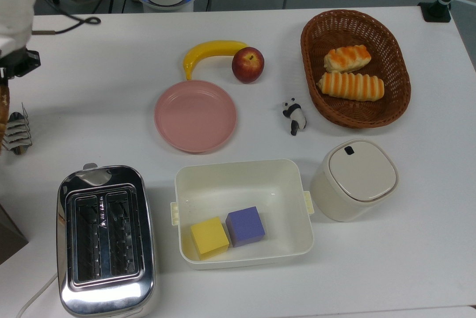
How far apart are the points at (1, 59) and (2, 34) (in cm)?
8.2
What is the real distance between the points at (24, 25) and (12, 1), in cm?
6.9
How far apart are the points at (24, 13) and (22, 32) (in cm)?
4.1
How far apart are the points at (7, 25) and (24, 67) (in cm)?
18.4
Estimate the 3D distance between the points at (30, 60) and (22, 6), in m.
0.207
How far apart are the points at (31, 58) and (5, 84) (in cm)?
9.8
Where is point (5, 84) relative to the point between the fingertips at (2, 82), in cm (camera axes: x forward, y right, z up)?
-0.7, 1.0, -0.7
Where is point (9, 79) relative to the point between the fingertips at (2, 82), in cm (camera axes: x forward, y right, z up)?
-1.5, 2.1, 0.1
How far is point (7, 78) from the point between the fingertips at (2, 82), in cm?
3.8
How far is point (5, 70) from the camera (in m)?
0.740
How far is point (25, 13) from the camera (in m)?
0.554
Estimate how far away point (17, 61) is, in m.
0.662
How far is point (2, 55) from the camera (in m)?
0.598
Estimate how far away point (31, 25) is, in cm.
60.0
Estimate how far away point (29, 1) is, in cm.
53.4
